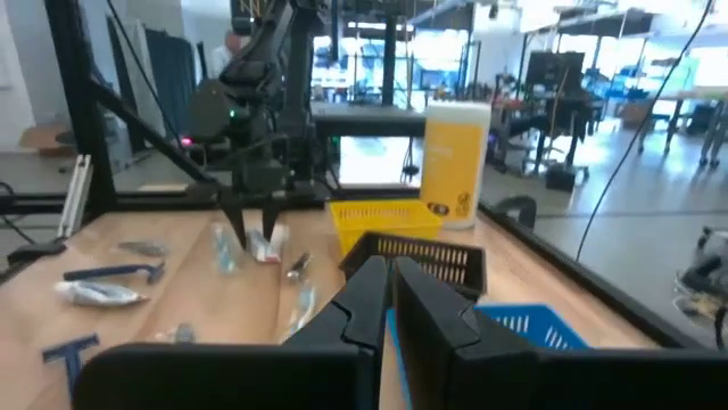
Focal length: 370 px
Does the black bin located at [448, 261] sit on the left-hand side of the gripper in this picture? no
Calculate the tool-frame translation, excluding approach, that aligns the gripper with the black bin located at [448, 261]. right: 10.5 cm / down: 18.2 cm
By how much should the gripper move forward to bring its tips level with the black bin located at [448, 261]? 33.6 cm
